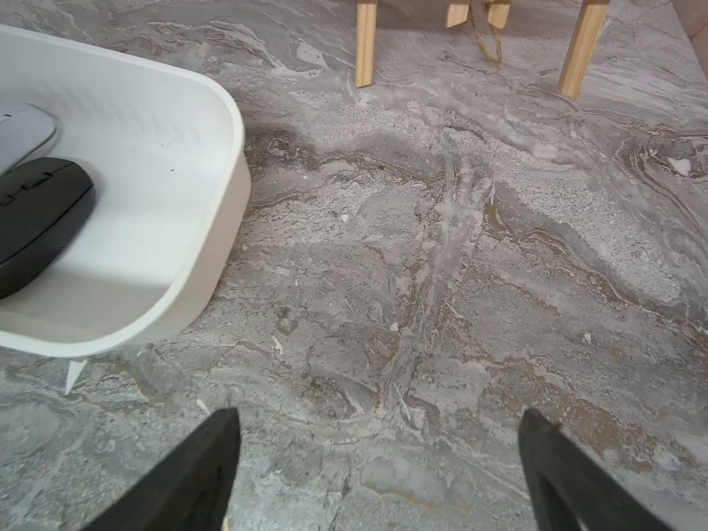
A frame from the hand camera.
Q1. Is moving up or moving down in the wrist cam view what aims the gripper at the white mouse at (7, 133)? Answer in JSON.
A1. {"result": "up"}

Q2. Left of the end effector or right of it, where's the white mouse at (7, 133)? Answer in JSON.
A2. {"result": "left"}

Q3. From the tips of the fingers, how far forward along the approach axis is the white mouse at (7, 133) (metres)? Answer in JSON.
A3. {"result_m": 0.173}

